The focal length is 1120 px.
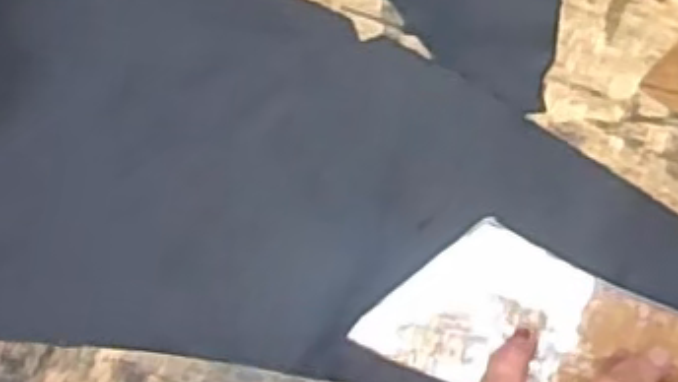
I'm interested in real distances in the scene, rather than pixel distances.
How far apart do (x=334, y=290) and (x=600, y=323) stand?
100 millimetres

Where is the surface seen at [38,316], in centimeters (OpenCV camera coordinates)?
(-11.7, 4.9, 43.3)

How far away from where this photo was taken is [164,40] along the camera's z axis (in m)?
0.446

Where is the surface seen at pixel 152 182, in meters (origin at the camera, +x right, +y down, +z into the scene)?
(-0.074, -0.004, 0.442)

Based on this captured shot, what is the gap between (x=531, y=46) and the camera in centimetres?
43.9

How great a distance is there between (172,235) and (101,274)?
0.032 meters

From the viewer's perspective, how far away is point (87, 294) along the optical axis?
0.436m

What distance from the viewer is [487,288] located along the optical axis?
424 mm

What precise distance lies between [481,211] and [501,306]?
37 mm

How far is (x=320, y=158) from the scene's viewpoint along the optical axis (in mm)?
441

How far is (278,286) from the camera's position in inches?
17.08

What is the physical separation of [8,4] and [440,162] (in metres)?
0.179

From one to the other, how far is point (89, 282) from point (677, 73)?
0.241m

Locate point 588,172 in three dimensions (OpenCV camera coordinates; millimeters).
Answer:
(96, -7, 433)

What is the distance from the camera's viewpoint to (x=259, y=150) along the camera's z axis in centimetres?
44.3

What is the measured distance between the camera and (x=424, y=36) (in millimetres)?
441

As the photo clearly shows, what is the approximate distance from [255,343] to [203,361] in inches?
0.82

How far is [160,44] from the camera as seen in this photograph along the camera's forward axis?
0.445 meters
